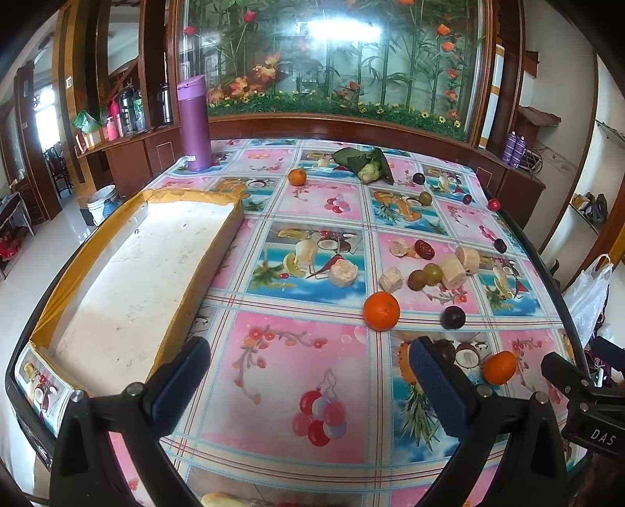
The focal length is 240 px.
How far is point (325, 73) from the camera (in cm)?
97.3
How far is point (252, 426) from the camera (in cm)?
14.6
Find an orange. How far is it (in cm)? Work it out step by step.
Pixel: (381, 311)
Edge pixels: (363, 319), (399, 304)
Span in the image = √((399 − 363)² + (319 − 304)²) = 39 px
True span ≈ 3.4 cm
Depth = focal length × true span ÷ span in the image = 240 × 3.4 ÷ 39 = 20.9 cm
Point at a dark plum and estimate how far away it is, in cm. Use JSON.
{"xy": [453, 317], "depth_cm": 20.3}
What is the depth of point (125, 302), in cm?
21.2
